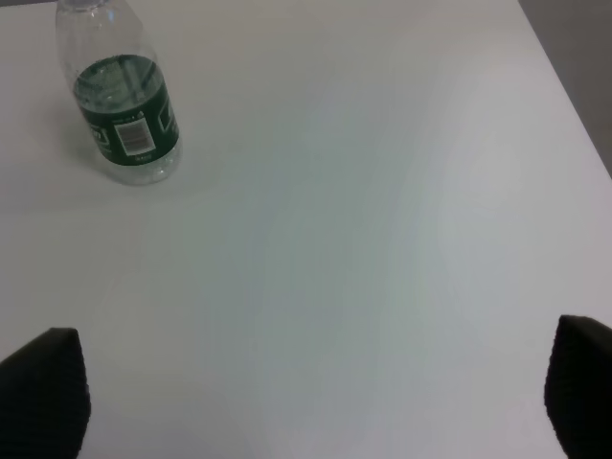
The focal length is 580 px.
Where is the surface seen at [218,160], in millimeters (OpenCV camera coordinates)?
(-69, -54, 454)

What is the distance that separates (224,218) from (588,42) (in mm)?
623

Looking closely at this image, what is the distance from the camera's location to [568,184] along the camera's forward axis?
0.435 m

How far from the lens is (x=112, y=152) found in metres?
0.403

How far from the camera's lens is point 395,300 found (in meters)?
0.378

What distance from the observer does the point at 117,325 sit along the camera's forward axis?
370 millimetres

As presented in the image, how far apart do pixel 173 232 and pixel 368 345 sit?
16.0 centimetres

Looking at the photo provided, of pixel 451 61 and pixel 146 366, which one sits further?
pixel 451 61

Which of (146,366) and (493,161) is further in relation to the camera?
(493,161)

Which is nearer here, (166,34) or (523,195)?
(523,195)

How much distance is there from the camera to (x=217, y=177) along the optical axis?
1.456 feet

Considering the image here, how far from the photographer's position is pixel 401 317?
0.370m

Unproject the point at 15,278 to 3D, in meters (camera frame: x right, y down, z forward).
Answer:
(-0.196, 0.033, 0.392)

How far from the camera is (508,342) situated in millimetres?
360

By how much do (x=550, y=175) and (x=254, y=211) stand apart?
0.736ft

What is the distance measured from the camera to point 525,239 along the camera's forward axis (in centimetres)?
40.6

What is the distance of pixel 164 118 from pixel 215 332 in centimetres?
15.2
